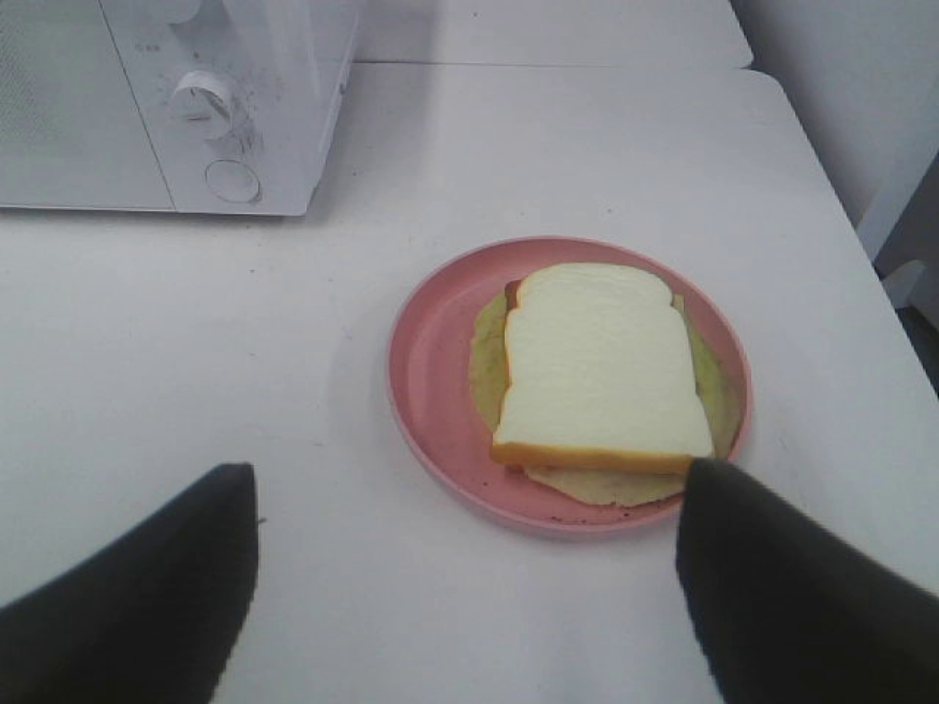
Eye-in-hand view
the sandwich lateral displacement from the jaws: 7 centimetres to the right
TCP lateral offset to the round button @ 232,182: 15 centimetres to the left
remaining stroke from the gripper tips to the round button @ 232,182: 41 centimetres
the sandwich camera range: 38 centimetres
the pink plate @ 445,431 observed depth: 42 centimetres
